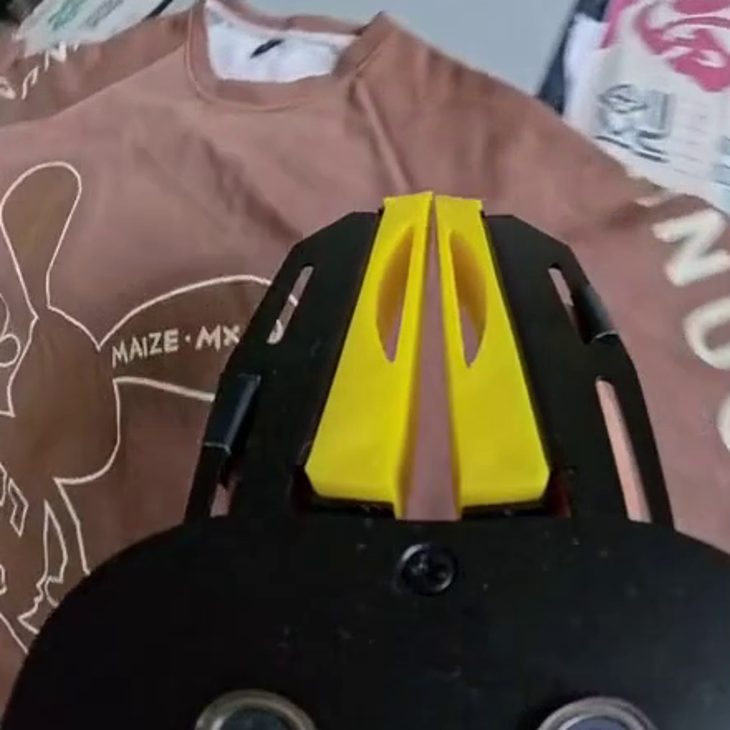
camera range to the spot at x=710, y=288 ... 11.7 inches
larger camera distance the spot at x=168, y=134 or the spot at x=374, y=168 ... The spot at x=168, y=134
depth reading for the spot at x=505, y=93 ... 13.8 inches
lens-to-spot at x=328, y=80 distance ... 16.0 inches
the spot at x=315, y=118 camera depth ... 15.9 inches
